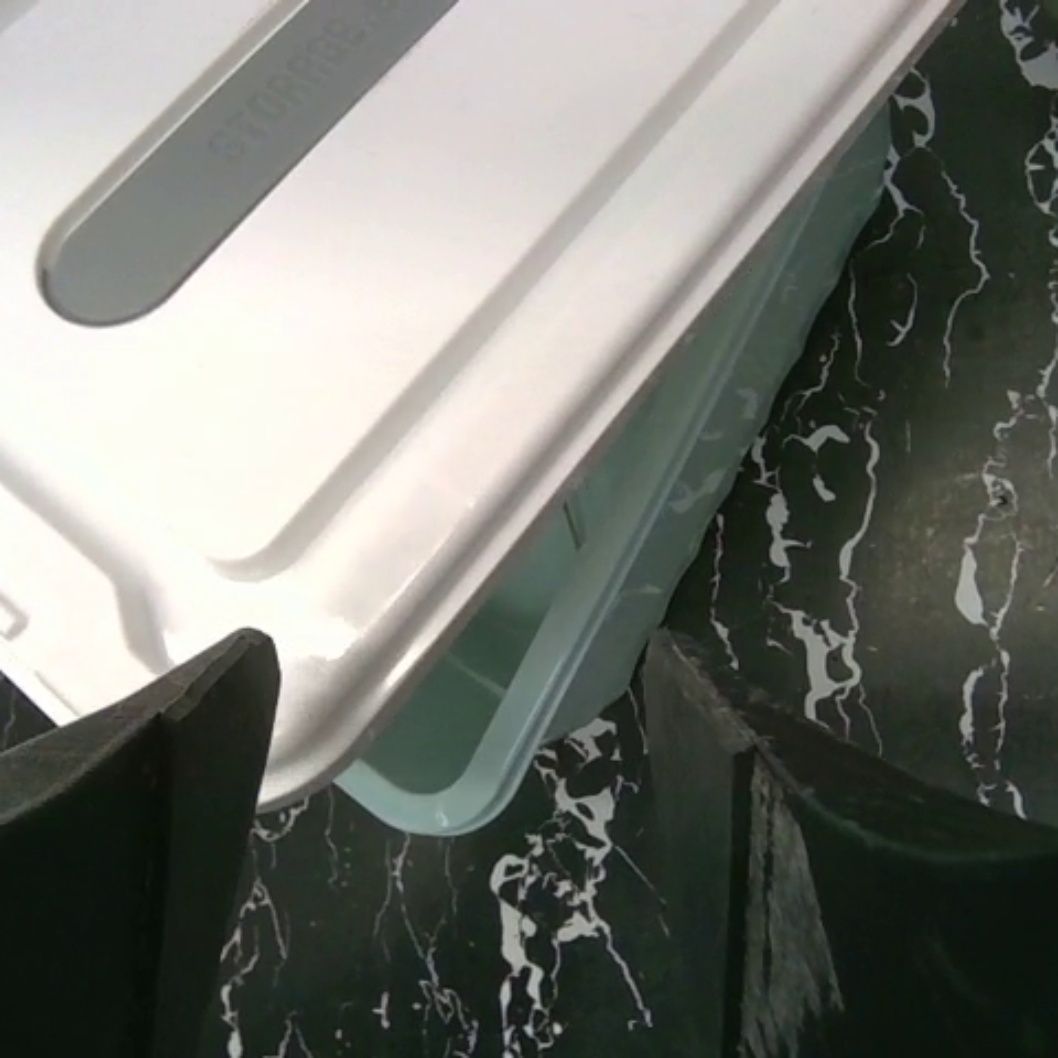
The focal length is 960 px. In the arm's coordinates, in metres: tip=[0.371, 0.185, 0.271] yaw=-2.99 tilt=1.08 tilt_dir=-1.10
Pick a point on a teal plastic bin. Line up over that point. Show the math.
Teal plastic bin: at (538, 662)
Where the gripper would land: (811, 649)
Gap right in the image ~ -0.042 m
Gap up in the image ~ -0.003 m
Image right, in the arm's axes = (cos(yaw), sin(yaw)) = (cos(-2.99), sin(-2.99)) = (-0.989, -0.151)
Image up, in the arm's axes = (-sin(yaw), cos(yaw)) = (0.151, -0.989)
Move = gap right * image right + gap up * image up = -0.042 * (-0.989, -0.151) + (-0.003) * (0.151, -0.989) = (0.041, 0.009) m
Target = tip + move = (0.371, 0.185) + (0.041, 0.009) = (0.412, 0.194) m
Distance to move = sqrt(0.041**2 + 0.009**2) = 0.042 m
Lined up already (within 0.02 m)? 0.042 >= 0.02, so no
